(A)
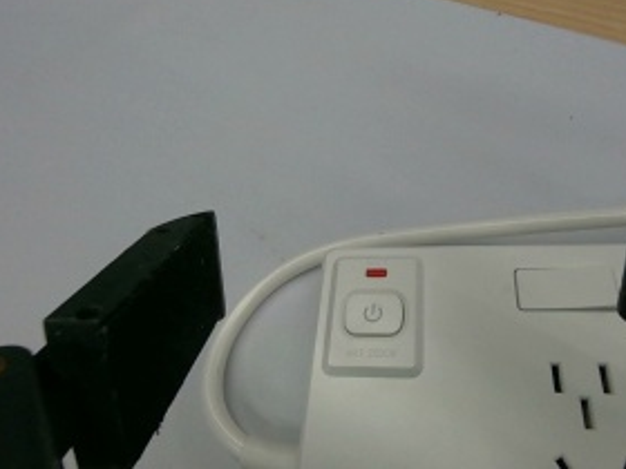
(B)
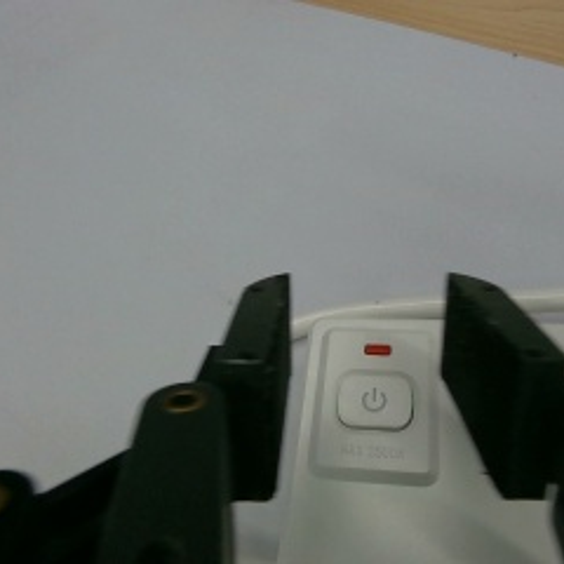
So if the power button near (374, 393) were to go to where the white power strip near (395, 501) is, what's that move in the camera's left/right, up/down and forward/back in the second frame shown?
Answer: Right 0.1in; down 0.8in; back 0.5in.
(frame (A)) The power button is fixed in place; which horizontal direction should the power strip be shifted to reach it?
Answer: Left.
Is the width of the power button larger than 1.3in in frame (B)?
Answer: No.
